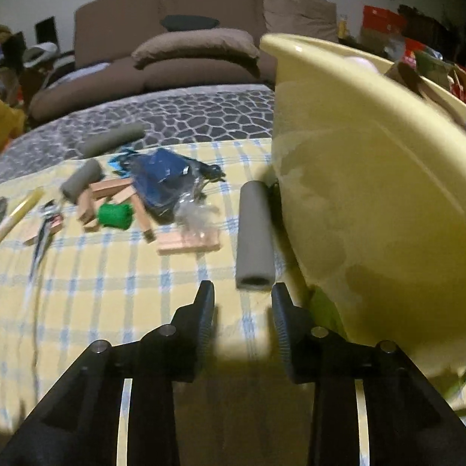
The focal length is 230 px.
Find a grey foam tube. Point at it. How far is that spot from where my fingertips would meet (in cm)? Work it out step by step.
Where the fingertips would meet: pixel (244, 291), depth ~ 12.9 cm
Grey foam tube: pixel (255, 261), depth ~ 15.9 cm
Forward = object depth - fingertip depth = 15.9 - 12.9 = 3.0 cm
Right of the fingertips ~ 0.8 cm
Down from the fingertips ~ -1.3 cm
Total distance = sqrt(forward**2 + right**2 + down**2) = sqrt(3.0**2 + 0.8**2 + (-1.3)**2) = 3.4 cm
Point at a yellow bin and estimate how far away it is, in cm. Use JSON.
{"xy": [424, 241], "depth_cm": 4.6}
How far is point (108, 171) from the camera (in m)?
0.250
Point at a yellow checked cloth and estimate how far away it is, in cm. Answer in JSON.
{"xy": [107, 285], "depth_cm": 16.2}
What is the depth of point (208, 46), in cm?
69.3
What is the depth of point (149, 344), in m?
0.068
